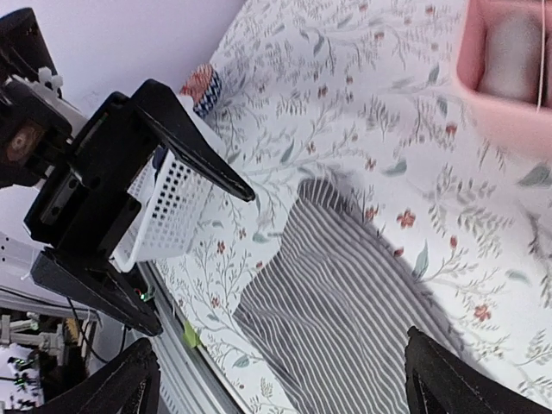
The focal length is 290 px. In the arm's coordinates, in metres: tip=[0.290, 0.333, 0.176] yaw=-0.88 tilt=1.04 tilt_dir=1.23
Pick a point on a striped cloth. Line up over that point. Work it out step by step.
Striped cloth: at (329, 312)
Going straight down, the gripper lands at: (416, 323)
Offset right in the picture ~ -0.085 m
Offset up in the picture ~ 0.018 m
Picture right, in the arm's axes = (cos(yaw), sin(yaw)) = (cos(-0.88), sin(-0.88)) = (0.637, -0.771)
Picture up, in the arm's axes = (-sin(yaw), cos(yaw)) = (0.771, 0.637)
Move = offset right * picture right + offset up * picture up = -0.085 * (0.637, -0.771) + 0.018 * (0.771, 0.637) = (-0.040, 0.077) m
Target = tip + move = (0.290, 0.333) + (-0.040, 0.077) = (0.250, 0.410) m
Distance to move = sqrt((-0.040)**2 + 0.077**2) = 0.087 m
Lined up to begin with (within 0.02 m)? 0.087 >= 0.02, so no
